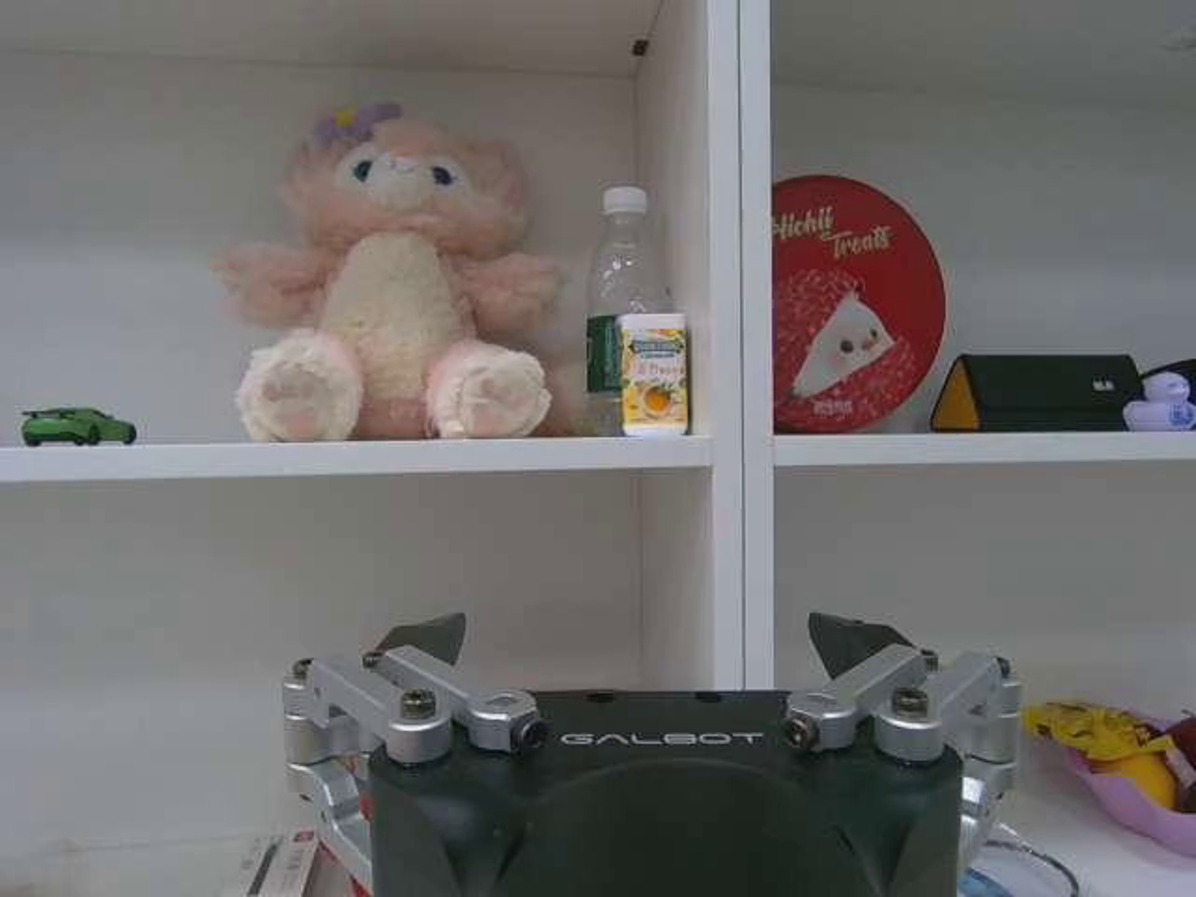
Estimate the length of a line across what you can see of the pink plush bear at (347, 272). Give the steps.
True size: about 23.7 cm
Edge pixels: (221, 275), (554, 268)
Size in pixels = sqrt((554 - 221)^2 + (275 - 268)^2) = 333 px
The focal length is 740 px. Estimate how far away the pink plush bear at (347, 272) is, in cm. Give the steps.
Distance from the camera = focal length * true size / size in pixels = 740 * 23.7 / 333 = 52.7 cm
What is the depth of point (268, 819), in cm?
64.1
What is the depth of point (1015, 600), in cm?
72.6
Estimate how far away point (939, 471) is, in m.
0.71
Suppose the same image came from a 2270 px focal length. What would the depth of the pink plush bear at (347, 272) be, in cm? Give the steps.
Distance from the camera = focal length * true size / size in pixels = 2270 * 23.7 / 333 = 161.6 cm
